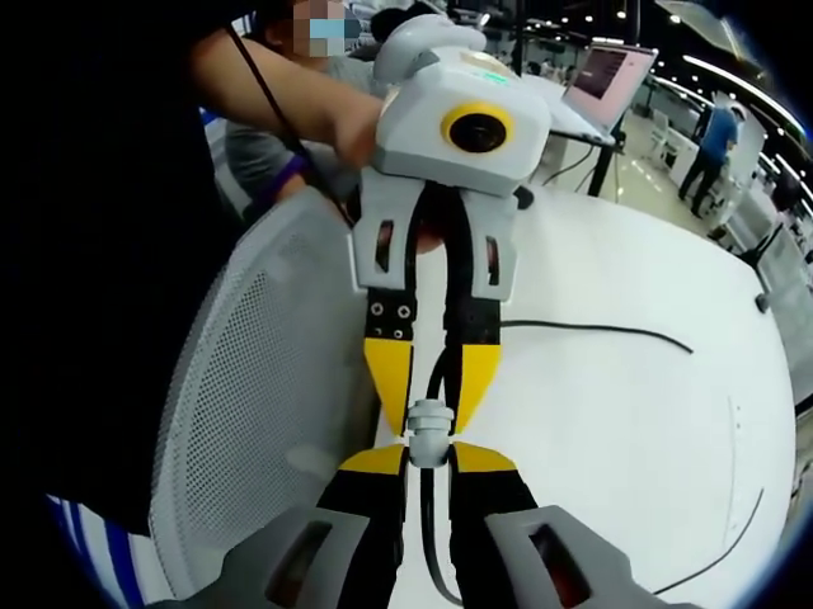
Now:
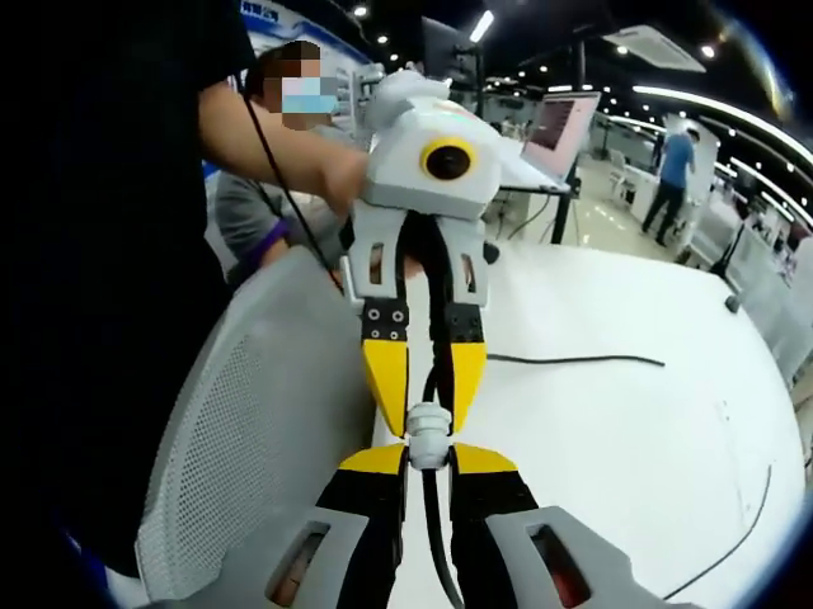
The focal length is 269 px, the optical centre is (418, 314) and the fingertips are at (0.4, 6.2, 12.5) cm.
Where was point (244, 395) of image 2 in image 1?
[251, 350]
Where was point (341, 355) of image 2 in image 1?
[354, 303]
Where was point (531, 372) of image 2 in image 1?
[554, 337]
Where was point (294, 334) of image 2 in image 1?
[303, 281]
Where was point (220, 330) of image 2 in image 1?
[223, 285]
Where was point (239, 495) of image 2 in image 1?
[249, 454]
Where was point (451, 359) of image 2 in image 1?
[461, 359]
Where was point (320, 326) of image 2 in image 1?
[331, 270]
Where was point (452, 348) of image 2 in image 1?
[464, 348]
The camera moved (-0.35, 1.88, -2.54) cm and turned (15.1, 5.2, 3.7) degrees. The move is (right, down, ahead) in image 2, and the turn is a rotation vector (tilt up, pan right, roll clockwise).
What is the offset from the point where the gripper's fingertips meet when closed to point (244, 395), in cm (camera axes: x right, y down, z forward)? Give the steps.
Match in image 1: (251, 350)
Lens distortion: too large to triangulate
Depth ≈ 19.5 cm
Right of the camera ≈ -15.5 cm
Down from the camera ≈ 7.2 cm
From the fingertips = (right, down, depth) - fingertips = (-15.5, 7.2, 19.5) - (0.4, 6.2, 12.5) = (-15.9, 1.0, 7.0) cm
Between the fingers? no
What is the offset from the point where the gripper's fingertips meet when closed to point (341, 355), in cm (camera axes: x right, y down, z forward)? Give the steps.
Match in image 1: (354, 303)
Lens distortion: too large to triangulate
Depth ≈ 31.5 cm
Right of the camera ≈ -9.5 cm
Down from the camera ≈ 5.0 cm
From the fingertips = (right, down, depth) - fingertips = (-9.5, 5.0, 31.5) - (0.4, 6.2, 12.5) = (-9.9, -1.2, 19.0) cm
Between the fingers? no
